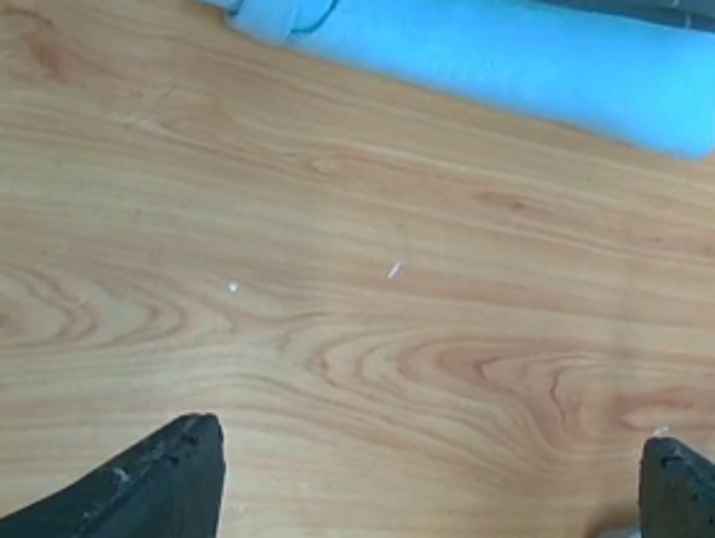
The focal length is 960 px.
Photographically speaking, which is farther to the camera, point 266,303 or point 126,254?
point 266,303

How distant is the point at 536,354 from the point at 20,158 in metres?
0.215

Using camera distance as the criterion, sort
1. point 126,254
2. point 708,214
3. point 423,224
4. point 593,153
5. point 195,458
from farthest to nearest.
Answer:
point 708,214 > point 593,153 > point 423,224 > point 126,254 > point 195,458

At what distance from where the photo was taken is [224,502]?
33.6 centimetres

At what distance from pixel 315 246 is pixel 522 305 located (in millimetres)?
98

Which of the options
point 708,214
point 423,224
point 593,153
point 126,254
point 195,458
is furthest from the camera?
point 708,214

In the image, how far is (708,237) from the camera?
44.9cm

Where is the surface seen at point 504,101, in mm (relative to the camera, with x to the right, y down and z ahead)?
(55, -62, 359)

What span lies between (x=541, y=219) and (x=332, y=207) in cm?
9.8

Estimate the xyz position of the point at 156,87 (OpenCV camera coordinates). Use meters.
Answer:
(-0.065, -0.058, 0.320)

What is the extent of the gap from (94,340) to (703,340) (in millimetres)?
286

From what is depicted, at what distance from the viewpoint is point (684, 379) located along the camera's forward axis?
0.445 m

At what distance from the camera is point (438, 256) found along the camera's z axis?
375 mm

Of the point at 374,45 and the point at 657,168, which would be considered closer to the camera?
the point at 374,45

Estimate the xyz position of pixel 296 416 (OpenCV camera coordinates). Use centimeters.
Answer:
(-2.2, 5.3, 34.8)

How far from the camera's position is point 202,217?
32.9cm

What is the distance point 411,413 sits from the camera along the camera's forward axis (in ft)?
1.220

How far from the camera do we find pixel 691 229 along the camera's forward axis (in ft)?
1.454

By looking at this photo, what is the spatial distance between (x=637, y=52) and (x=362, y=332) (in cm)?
15.6

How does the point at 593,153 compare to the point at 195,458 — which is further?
the point at 593,153

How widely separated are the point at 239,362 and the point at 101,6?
0.124m

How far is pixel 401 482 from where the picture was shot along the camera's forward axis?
1.218 ft

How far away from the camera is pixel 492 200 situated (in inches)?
15.21
